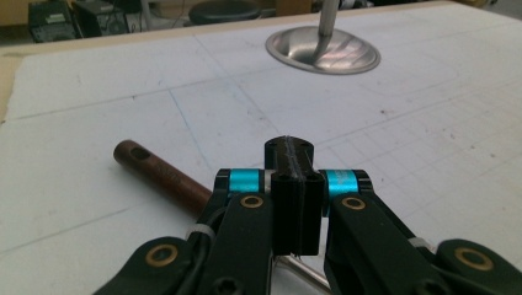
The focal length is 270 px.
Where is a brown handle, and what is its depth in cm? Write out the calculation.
Pixel: (137, 159)
Edge pixels: (155, 185), (168, 165)
Apparent size = √((168 − 155)² + (185 − 165)²) = 24 px
Actual size ≈ 1.4 cm
Depth = focal length × actual size ÷ apparent size = 270 × 1.4 ÷ 24 = 15.8 cm
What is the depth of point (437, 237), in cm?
15.5
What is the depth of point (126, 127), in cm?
21.4
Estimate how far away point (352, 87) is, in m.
0.280
